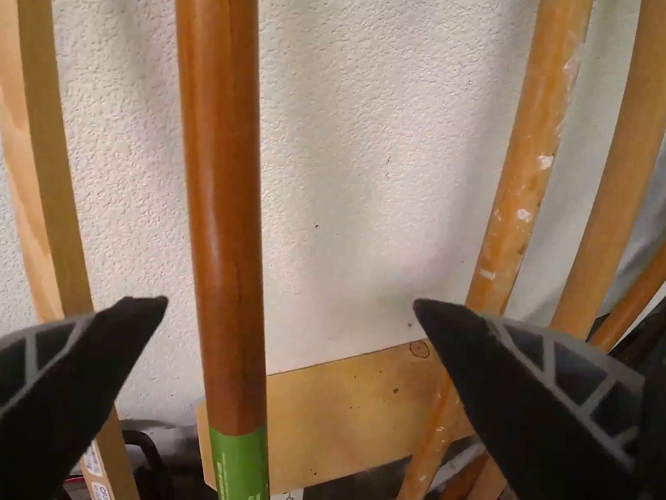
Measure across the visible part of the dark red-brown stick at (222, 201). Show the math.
Real size: about 2.9 cm
Edge pixels: (188, 202), (260, 200)
Apparent size = sqrt((260 - 188)^2 + (202 - 200)^2) = 72 px
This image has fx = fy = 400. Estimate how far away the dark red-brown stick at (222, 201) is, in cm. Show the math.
Depth = focal length * real size / apparent size = 400 * 2.9 / 72 = 16.1 cm
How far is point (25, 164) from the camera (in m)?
0.16
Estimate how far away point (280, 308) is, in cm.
42.7
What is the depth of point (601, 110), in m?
0.36
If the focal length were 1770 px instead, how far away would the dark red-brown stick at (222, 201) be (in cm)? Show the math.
Depth = focal length * real size / apparent size = 1770 * 2.9 / 72 = 71.3 cm
